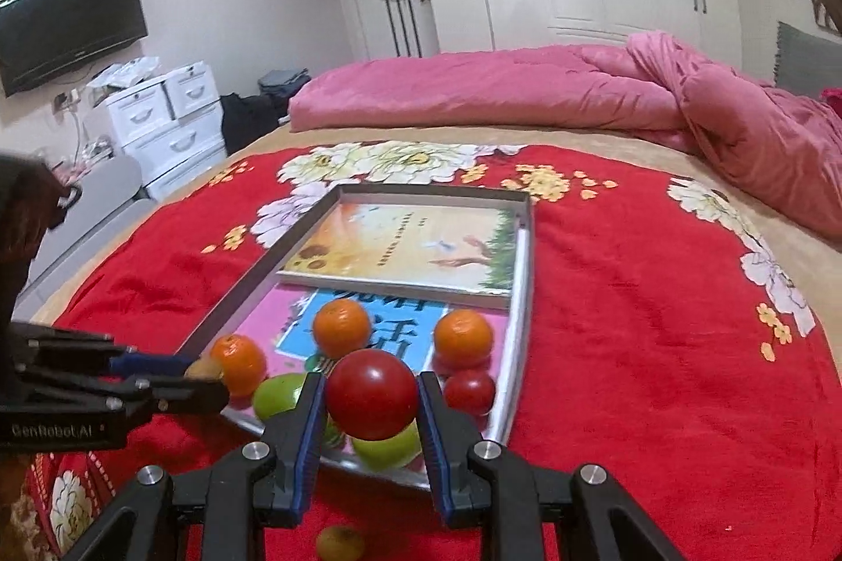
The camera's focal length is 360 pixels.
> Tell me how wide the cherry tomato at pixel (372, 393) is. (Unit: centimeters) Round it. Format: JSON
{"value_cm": 3}
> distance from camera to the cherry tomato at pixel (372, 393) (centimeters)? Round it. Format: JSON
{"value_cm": 10}
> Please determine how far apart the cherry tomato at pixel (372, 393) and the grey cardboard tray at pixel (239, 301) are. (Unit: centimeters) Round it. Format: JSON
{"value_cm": 22}
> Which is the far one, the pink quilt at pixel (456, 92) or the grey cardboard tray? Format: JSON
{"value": "pink quilt"}
